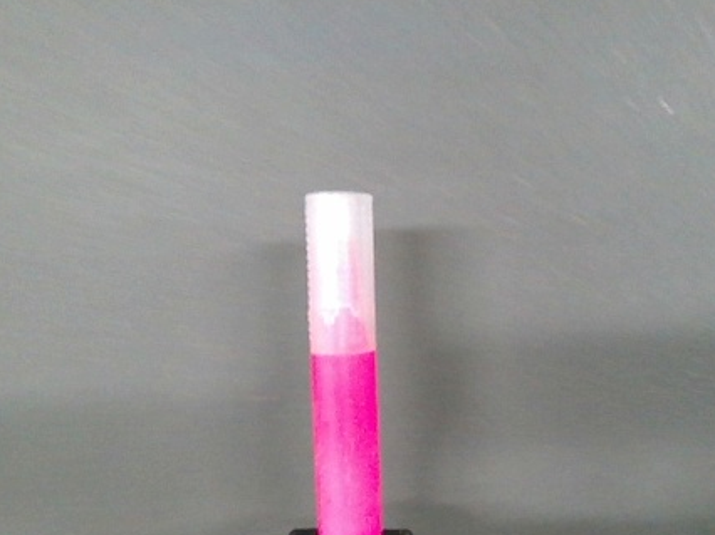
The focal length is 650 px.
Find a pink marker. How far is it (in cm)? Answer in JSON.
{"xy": [338, 217], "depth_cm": 13.8}
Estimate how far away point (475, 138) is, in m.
0.178
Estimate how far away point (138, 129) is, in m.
0.182
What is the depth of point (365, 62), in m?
0.176
